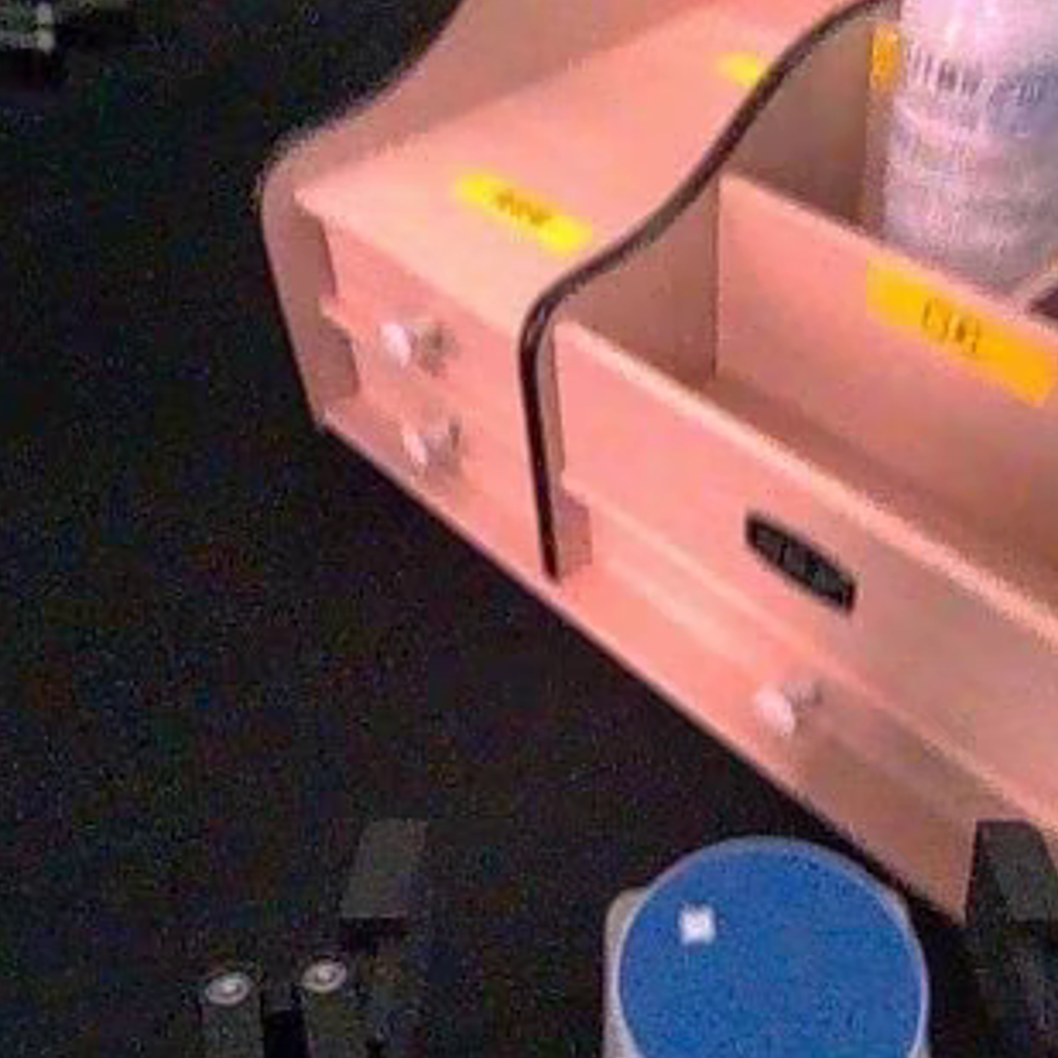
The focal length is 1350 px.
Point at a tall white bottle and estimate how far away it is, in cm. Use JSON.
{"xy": [998, 42], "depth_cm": 27.5}
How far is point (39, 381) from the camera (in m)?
0.46
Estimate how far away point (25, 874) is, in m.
0.31
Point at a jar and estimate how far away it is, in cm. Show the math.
Position in the image: (772, 991)
Opposite edges: (603, 994), (928, 1001)
Span in pixels = √((928 - 603)² + (1001 - 994)²) = 325 px
Real span ≈ 5.4 cm
Depth = focal length · real span / span in pixels = 1350 · 5.4 / 325 = 22.4 cm
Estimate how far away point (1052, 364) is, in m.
0.28
